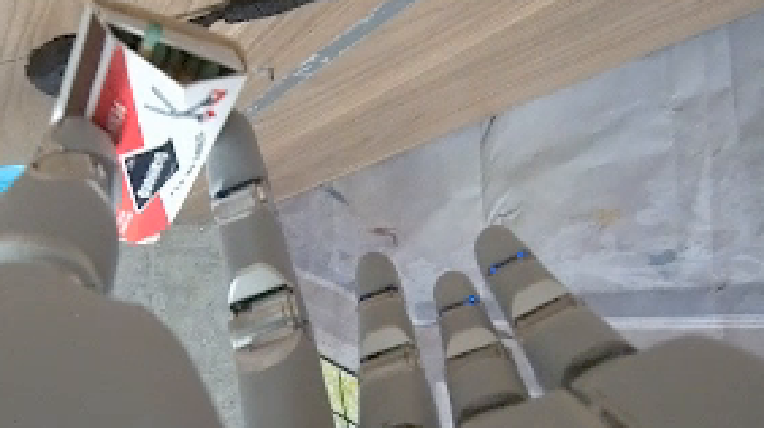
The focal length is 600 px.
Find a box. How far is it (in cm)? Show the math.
Position in the image: (158, 71)
Opposite edges: (64, 86), (208, 155)
Apparent size = sqrt((208 - 64)^2 + (155 - 86)^2) = 160 px
Physical size: about 3.3 cm
Distance from the camera = focal length * physical size / apparent size = 600 * 3.3 / 160 = 12.4 cm
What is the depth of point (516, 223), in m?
0.602
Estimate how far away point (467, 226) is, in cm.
65.4
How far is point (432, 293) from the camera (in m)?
0.699
